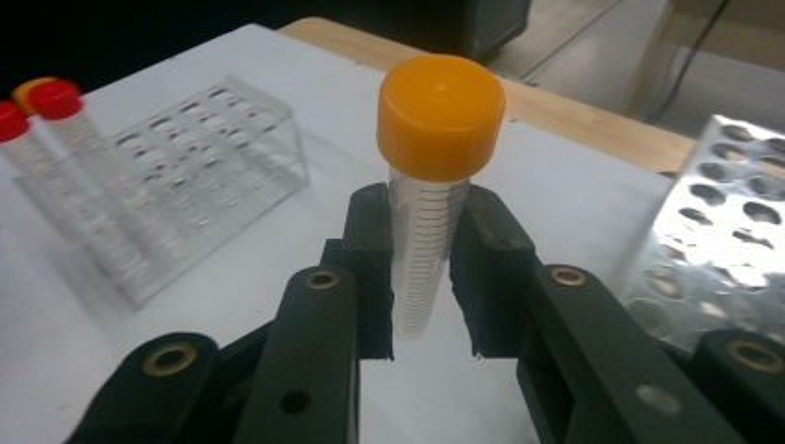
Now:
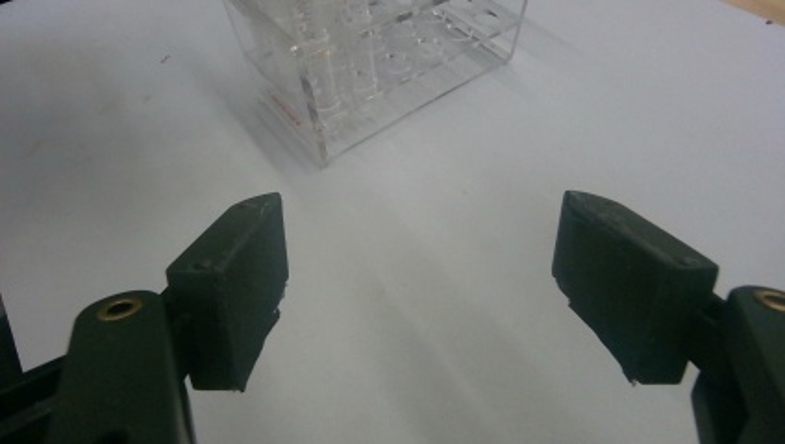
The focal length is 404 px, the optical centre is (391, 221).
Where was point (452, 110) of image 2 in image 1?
[257, 235]
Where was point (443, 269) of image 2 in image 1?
hidden
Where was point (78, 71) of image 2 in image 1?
out of view
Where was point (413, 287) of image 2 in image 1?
hidden
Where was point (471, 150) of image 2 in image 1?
[269, 270]
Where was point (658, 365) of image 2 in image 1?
on the gripper
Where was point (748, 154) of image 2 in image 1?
hidden
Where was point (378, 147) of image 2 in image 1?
[189, 281]
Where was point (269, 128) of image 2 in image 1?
[92, 280]
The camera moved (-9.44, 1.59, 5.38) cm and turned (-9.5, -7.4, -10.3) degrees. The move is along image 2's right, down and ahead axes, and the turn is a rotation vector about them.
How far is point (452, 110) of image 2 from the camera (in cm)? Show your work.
Match in image 1: (257, 235)
Lens distortion: small
Without the rotation = (257, 235) rotated by (9.5, 7.4, 10.3) degrees = (317, 149)
Parallax in x = 317 - 452 = -135 px
Pixels from centre = 317 - 391 = -74 px
Depth = (focal length * move right - pixels from centre * move ahead) / parallax = (404 * (-9.44) - (-74) * 5.38) / (-135) = (-3813.76 - (-398.12)) / (-135) = -3415.64 / (-135) = 25.3 cm
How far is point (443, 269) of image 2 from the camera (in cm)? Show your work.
Match in image 1: hidden, so can't triangulate
Depth by eye ~ 19.3 cm
